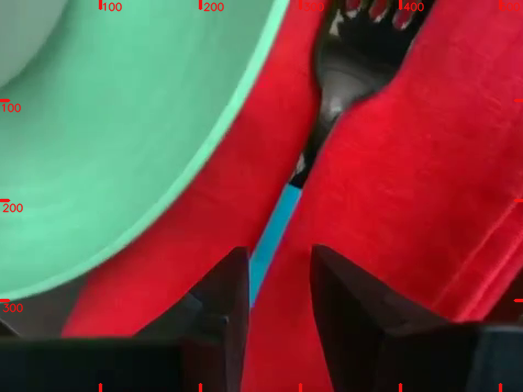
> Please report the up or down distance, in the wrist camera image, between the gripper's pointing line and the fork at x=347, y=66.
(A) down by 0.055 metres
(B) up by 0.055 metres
B
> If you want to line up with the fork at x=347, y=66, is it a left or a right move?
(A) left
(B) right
B
